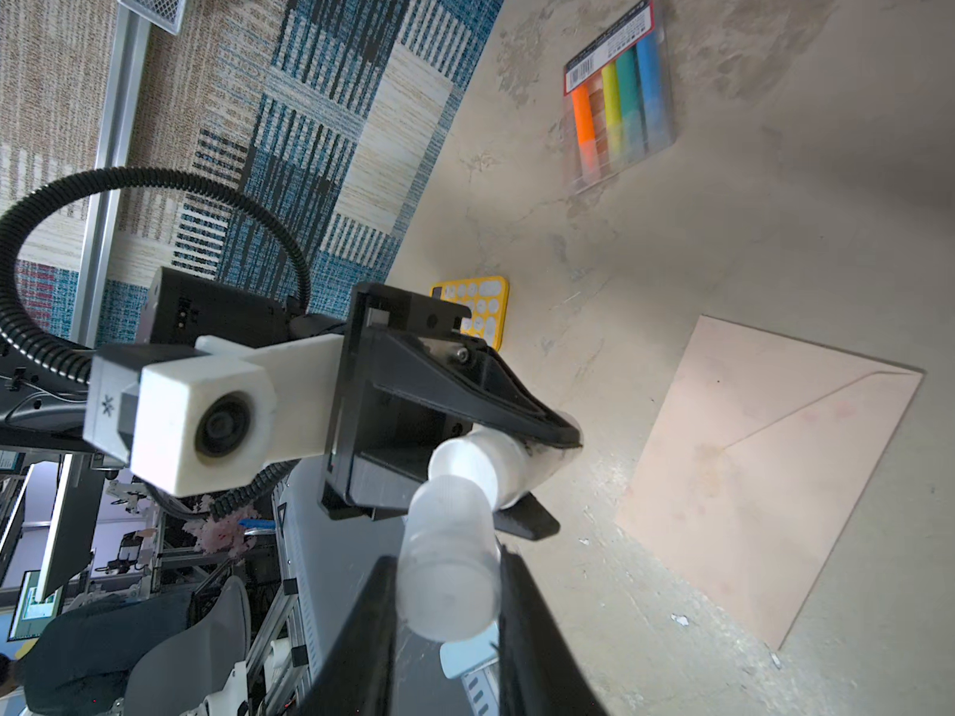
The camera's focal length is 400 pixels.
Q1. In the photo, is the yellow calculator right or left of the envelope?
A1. left

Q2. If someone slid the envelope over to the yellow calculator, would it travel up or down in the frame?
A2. up

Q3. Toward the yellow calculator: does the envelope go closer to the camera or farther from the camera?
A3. farther

